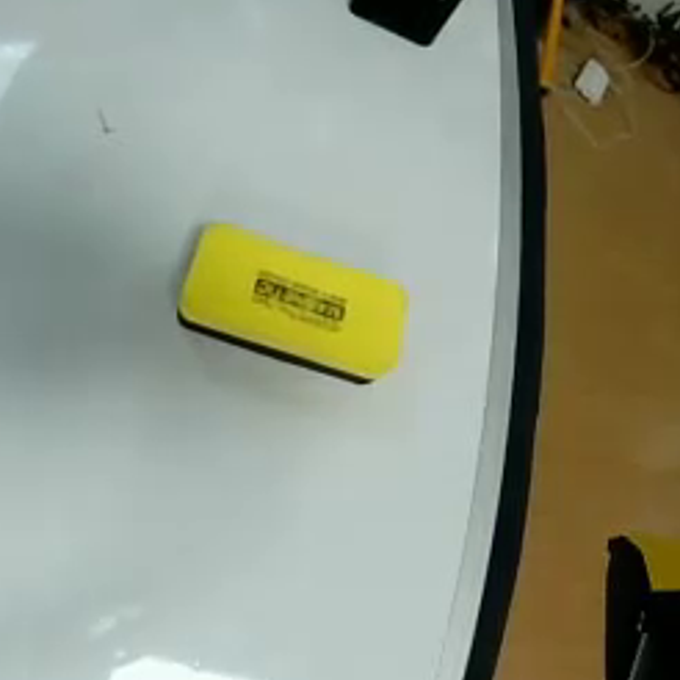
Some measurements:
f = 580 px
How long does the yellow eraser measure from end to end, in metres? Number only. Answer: 0.109
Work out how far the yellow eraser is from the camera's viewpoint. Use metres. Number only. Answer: 0.276
